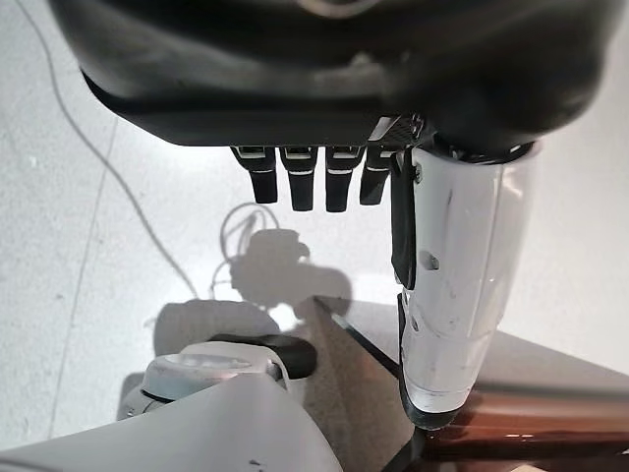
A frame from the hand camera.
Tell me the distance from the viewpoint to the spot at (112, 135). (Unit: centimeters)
54.0 cm
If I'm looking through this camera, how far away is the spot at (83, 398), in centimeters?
46.8 cm
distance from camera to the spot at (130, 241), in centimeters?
51.9 cm
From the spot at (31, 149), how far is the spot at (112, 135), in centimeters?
12.0 cm
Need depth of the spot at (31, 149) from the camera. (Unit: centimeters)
51.1 cm
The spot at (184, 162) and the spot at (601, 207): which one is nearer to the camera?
The spot at (184, 162)
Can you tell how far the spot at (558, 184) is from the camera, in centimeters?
74.4 cm
